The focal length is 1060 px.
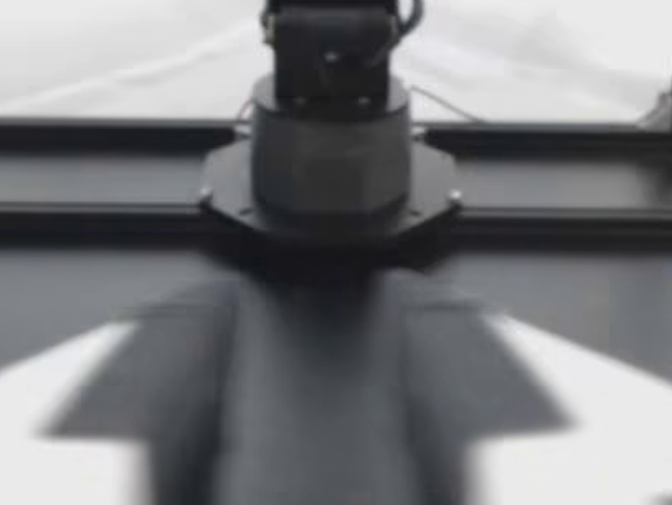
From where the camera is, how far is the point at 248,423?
20.26 inches

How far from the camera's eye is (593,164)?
0.799 meters

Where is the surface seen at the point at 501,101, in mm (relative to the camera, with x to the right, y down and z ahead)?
(149, -137, 954)

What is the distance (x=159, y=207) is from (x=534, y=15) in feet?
1.321

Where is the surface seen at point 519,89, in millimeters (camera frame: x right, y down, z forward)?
(165, -146, 949)

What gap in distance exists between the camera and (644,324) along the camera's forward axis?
0.597 m

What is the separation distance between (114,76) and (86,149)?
13.7cm

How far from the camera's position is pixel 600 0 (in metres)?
0.913

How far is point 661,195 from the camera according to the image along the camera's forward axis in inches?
29.59

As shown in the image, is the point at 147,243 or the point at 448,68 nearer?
the point at 147,243

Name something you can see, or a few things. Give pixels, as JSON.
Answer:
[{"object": "arm bases", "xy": [334, 106]}]

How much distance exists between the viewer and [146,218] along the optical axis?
688 mm

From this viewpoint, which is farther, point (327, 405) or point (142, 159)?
point (142, 159)

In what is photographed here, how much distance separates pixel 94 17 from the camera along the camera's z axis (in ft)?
2.973

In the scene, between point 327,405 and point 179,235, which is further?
point 179,235

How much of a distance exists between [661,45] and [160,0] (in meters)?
0.441

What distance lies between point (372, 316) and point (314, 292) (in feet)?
0.135

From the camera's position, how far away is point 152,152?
810mm
